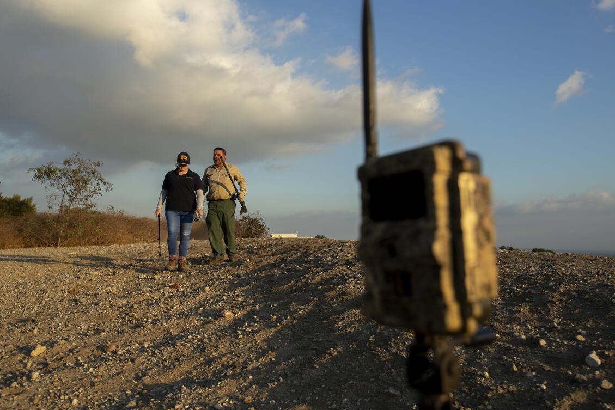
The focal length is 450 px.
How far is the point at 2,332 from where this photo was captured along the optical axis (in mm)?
5515

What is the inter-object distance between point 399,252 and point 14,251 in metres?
14.0

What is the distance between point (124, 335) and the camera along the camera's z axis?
17.3 feet

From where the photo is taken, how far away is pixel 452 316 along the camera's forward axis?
136 centimetres

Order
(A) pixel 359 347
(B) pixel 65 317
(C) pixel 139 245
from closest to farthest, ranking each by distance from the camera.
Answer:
(A) pixel 359 347 → (B) pixel 65 317 → (C) pixel 139 245

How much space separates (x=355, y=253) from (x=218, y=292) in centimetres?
246

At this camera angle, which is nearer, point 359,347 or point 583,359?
point 583,359

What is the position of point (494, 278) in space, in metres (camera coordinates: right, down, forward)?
(0.62, 0.25, 1.52)

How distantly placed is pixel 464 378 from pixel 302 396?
1.34 m

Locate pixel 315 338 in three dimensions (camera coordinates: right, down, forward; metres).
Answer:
(0.08, 1.41, 4.80)

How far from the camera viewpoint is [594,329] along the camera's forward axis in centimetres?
416

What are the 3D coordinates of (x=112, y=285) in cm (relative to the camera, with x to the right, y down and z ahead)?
(-325, 134, 756)

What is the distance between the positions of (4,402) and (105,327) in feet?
5.88

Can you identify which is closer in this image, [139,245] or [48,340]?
[48,340]

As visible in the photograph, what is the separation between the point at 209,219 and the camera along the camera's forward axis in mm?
8663

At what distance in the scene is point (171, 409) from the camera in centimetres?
370

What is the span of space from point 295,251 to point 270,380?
16.6ft

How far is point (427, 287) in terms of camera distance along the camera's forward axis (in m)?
1.39

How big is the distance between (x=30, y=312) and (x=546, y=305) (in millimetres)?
6570

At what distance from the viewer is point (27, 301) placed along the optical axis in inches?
270

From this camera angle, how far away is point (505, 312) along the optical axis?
4756 mm

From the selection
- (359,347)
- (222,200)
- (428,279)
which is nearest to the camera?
(428,279)

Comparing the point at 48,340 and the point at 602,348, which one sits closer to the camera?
the point at 602,348
